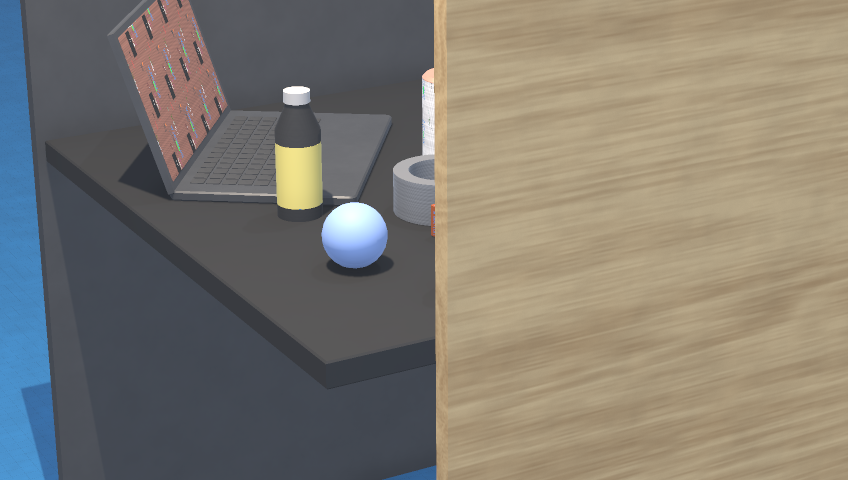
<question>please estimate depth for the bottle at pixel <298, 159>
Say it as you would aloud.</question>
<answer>Two hundred twenty-one centimetres</answer>
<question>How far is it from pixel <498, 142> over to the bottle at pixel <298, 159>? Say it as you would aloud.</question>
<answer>Sixty-five centimetres</answer>
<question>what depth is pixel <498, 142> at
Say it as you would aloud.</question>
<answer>One hundred sixty centimetres</answer>
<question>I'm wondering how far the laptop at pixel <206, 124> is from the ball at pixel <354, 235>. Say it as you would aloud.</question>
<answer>Forty-eight centimetres</answer>
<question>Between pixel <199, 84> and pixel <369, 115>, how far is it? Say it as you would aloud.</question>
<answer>Twenty-three centimetres</answer>
